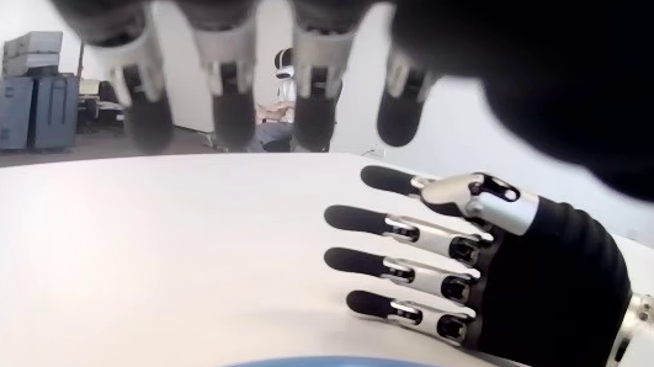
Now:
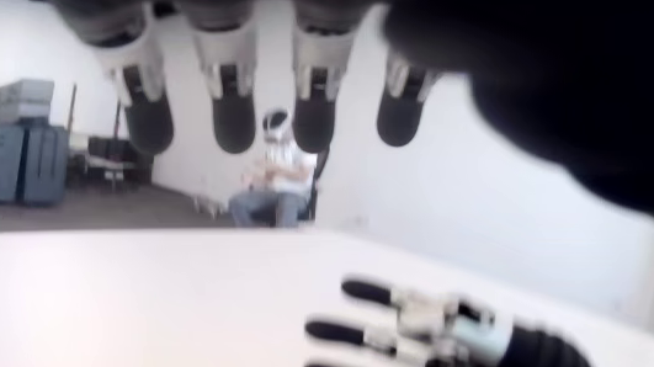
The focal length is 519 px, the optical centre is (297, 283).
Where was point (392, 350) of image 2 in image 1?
[413, 228]
